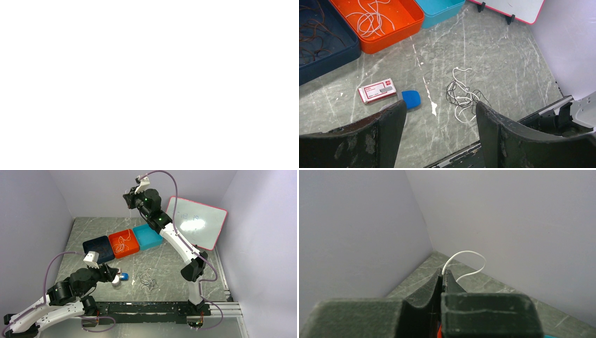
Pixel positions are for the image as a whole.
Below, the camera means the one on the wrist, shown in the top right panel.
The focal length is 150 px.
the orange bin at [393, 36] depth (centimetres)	38.1
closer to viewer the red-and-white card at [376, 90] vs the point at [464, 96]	red-and-white card at [376, 90]
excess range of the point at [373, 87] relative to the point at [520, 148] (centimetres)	28.1
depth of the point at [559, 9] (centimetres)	66.1
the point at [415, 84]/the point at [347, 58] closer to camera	point at [347, 58]
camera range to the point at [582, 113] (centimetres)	38.3
